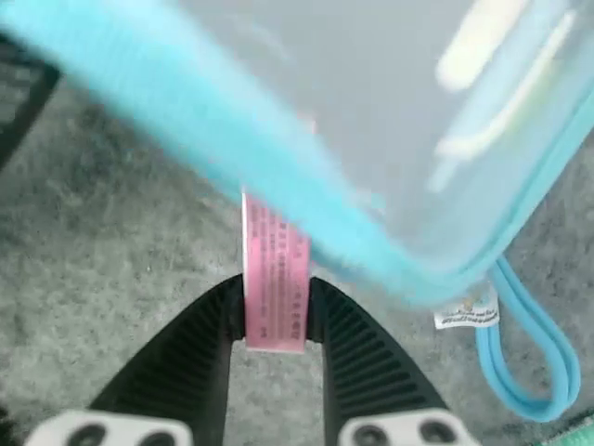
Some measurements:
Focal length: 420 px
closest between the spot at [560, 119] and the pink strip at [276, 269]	the pink strip at [276, 269]
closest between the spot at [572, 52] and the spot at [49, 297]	the spot at [572, 52]
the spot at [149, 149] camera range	7 inches
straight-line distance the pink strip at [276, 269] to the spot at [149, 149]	3 inches
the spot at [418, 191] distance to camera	7 inches
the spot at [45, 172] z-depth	7 inches
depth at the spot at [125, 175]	7 inches
